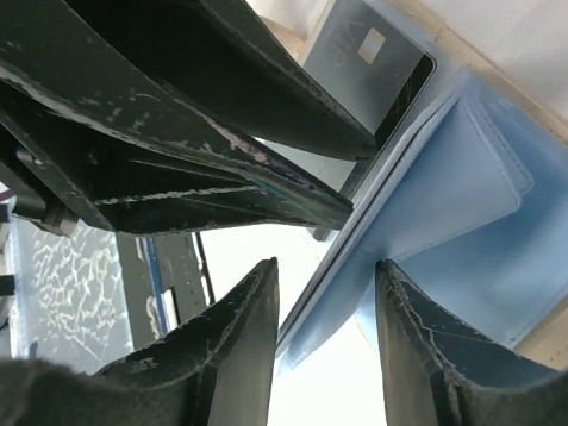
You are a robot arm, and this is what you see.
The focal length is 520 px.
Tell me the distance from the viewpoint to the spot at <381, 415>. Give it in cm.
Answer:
19.1
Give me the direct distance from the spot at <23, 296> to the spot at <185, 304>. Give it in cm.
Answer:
44.6
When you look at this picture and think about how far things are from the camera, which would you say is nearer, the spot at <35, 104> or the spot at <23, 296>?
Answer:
spot at <35, 104>
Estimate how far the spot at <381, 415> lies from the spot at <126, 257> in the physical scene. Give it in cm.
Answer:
25.4
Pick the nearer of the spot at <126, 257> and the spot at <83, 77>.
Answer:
spot at <83, 77>
